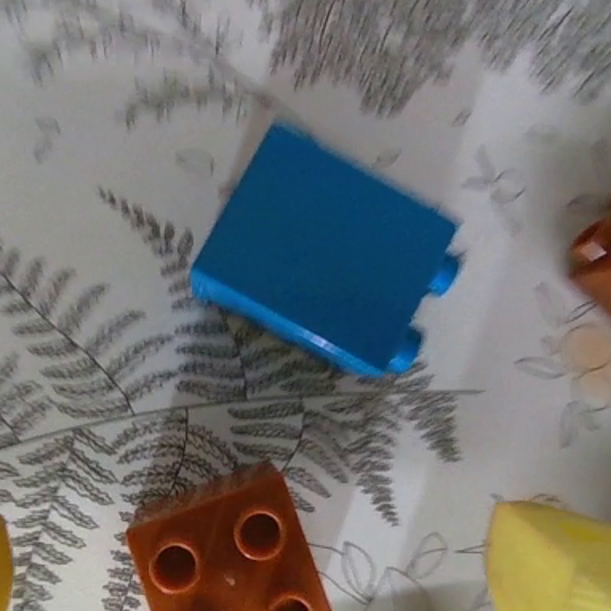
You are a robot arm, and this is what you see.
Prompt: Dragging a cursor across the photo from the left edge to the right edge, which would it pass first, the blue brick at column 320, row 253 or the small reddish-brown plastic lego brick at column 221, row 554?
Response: the small reddish-brown plastic lego brick

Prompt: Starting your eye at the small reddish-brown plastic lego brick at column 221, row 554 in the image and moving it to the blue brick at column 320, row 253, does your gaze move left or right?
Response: right

